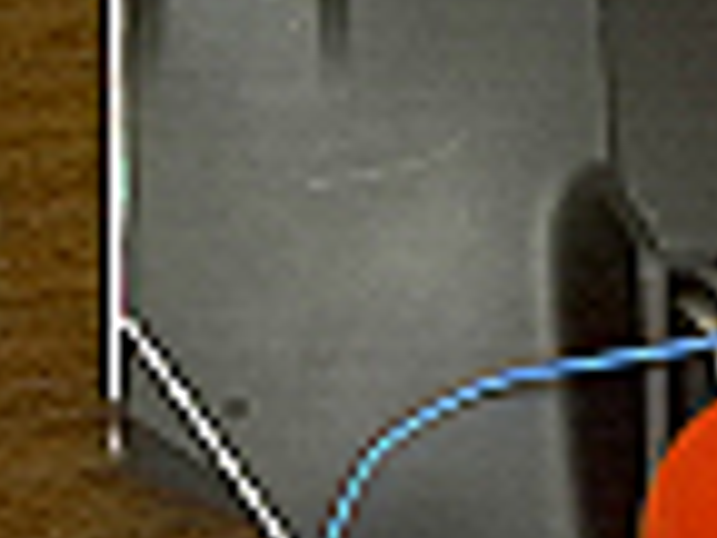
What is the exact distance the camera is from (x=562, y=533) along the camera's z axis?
0.391 metres

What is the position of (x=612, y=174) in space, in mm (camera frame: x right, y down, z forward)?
(123, -46, 424)

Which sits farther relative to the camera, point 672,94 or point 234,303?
point 672,94

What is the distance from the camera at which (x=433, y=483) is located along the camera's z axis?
0.395 m

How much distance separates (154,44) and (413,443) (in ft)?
0.694

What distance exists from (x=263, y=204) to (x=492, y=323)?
11.6 centimetres

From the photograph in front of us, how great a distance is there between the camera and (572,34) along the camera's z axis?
435 mm

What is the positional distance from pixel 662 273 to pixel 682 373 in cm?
4.3

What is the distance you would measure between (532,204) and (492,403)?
0.095 meters

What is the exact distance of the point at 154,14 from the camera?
426 mm

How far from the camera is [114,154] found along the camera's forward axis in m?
0.412

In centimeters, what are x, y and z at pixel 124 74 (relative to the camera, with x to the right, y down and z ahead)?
(-10.0, -8.5, 41.9)

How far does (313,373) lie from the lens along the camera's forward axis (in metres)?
0.403

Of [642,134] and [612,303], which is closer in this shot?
[612,303]

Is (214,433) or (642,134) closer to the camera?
(214,433)

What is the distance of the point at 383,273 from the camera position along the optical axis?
0.412 m

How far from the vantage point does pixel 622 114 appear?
46.6 centimetres
